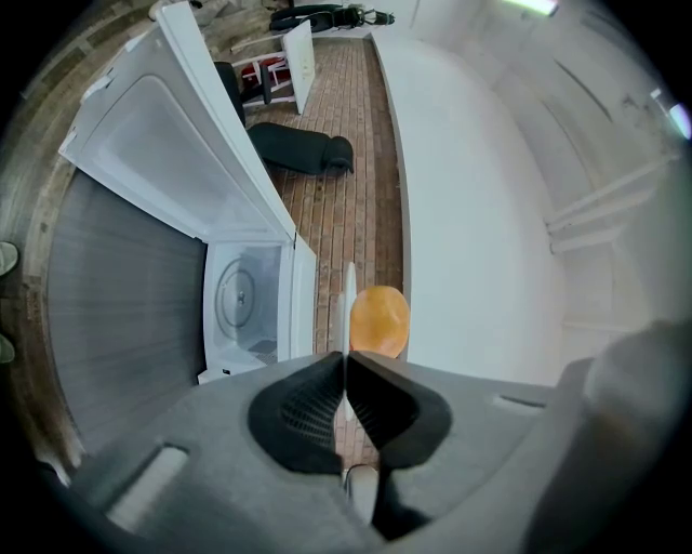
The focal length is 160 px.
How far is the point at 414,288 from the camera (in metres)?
0.706

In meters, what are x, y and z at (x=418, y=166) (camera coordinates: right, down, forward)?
(0.406, -0.603, 0.767)

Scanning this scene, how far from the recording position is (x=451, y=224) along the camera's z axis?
0.741 meters

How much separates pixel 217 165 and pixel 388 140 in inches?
48.65

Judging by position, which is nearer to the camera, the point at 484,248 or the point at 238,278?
the point at 238,278

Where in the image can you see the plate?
(350,299)

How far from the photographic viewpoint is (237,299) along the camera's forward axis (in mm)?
430

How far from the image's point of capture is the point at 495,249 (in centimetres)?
74.2

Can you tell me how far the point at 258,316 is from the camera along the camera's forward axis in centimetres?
52.0

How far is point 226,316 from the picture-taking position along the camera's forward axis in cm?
37.8

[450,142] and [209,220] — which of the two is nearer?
[209,220]

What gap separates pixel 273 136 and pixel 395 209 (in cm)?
79.6

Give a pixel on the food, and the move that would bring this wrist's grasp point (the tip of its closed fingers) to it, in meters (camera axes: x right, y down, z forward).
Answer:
(381,320), offset (0.022, -0.014, 0.025)

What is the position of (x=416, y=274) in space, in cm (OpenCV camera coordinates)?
(32.4, -0.1, 71.2)

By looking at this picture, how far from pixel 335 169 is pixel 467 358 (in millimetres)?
1240

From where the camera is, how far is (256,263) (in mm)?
537

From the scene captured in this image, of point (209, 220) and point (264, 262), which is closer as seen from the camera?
point (209, 220)

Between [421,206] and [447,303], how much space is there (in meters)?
0.496

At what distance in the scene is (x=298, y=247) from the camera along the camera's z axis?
0.367 metres
